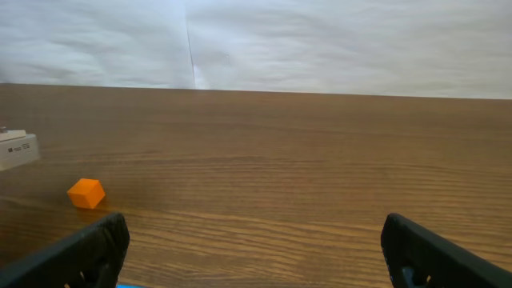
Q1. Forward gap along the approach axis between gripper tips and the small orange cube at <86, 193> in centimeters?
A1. about 18.0 centimeters

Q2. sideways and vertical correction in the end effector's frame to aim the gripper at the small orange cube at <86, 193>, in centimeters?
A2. left 21.3 centimeters, down 13.0 centimeters

